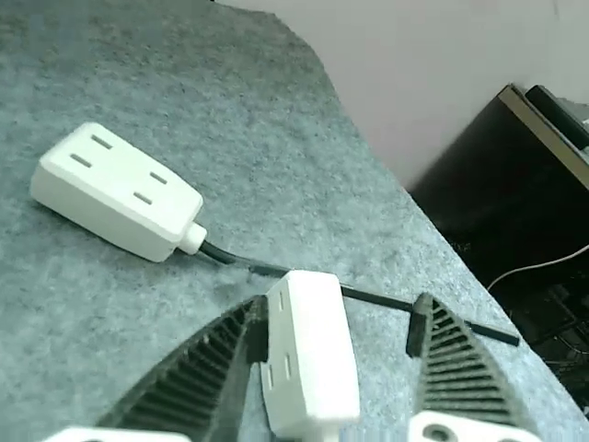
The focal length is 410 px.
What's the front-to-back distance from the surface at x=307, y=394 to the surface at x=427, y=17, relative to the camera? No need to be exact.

It's 334 millimeters farther away.

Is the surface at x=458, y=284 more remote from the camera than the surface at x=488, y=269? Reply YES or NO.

NO.

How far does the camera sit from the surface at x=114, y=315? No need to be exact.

Its depth is about 136 millimeters.

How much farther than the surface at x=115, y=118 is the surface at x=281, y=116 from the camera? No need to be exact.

68 millimeters.

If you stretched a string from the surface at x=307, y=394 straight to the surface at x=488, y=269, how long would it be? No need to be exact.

It's about 904 millimeters.

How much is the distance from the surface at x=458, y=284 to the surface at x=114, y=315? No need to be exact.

About 184 millimeters apart.

